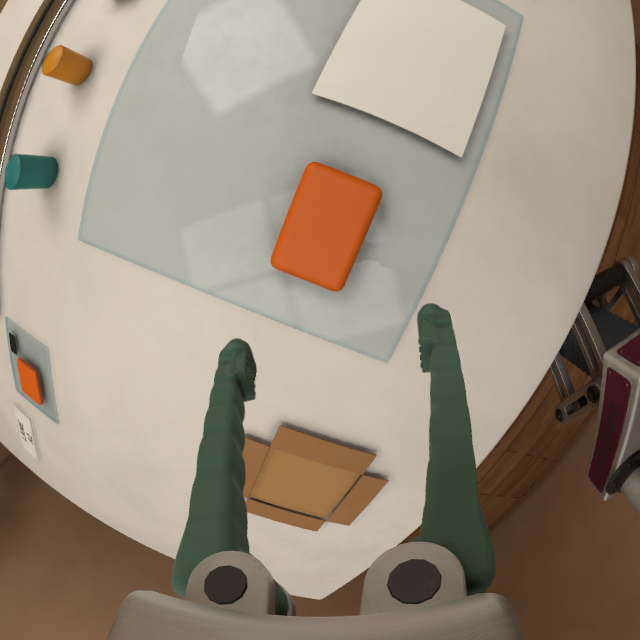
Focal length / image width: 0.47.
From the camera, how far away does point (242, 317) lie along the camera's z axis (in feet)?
1.24

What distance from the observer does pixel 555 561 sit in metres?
0.98

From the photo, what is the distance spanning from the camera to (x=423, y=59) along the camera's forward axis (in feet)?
0.81

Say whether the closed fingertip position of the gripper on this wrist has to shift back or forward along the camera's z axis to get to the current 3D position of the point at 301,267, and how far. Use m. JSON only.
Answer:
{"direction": "forward", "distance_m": 0.150}

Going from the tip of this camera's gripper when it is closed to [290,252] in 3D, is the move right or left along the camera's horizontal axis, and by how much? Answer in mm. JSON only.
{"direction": "left", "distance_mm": 40}

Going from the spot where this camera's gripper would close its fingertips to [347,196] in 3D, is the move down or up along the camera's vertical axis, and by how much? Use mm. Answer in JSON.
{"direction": "up", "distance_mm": 142}

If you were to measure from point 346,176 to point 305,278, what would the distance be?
0.12 m

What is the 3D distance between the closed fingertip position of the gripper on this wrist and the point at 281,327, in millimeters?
214

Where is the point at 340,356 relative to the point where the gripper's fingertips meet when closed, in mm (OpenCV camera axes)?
(19, 36, 216)

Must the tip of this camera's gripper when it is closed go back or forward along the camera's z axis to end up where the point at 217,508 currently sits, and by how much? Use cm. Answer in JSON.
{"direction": "back", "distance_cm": 11.1}

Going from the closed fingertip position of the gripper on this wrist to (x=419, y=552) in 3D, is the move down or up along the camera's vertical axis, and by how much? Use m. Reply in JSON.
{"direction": "down", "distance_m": 0.031}

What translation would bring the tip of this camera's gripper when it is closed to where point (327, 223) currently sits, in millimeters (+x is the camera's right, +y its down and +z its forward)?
(0, -114, 133)

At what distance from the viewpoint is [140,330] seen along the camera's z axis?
0.39 metres

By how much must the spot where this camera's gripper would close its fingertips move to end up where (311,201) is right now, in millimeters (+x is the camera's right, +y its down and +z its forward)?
(-17, -137, 126)

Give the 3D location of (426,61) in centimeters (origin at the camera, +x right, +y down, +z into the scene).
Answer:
(12.8, -31.0, 24.8)

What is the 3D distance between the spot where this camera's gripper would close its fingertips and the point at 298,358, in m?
0.23

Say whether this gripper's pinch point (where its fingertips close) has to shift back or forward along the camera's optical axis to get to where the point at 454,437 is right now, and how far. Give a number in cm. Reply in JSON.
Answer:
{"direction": "back", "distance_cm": 10.2}

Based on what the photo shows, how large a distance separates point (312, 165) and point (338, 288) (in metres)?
0.14

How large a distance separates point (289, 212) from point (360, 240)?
0.270 feet

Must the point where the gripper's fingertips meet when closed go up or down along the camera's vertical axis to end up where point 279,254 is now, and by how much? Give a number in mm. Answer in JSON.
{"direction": "up", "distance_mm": 83}
